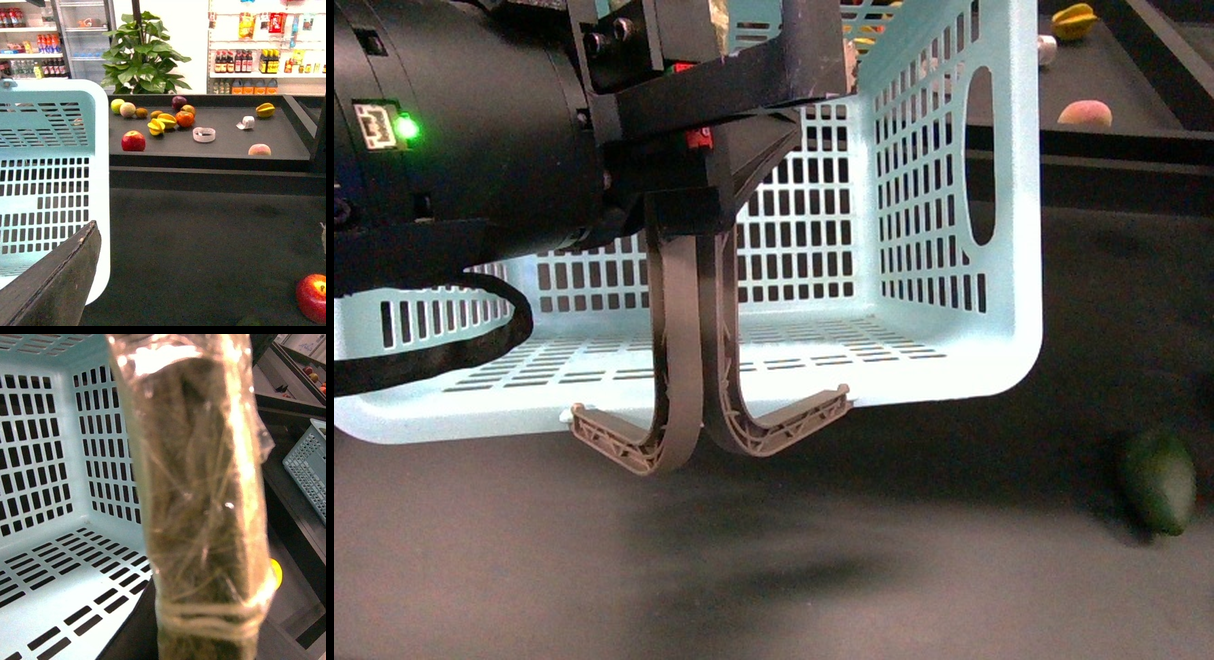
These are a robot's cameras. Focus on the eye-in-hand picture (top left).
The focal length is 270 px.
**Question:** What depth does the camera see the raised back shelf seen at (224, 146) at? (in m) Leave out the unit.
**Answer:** 1.102

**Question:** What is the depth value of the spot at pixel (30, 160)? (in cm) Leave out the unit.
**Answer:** 50.5

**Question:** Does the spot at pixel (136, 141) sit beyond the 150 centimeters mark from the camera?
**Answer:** No

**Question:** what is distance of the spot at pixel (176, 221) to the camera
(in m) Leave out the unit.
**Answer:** 0.721

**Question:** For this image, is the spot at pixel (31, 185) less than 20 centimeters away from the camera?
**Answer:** No

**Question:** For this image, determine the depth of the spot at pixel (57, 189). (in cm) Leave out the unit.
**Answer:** 50.4

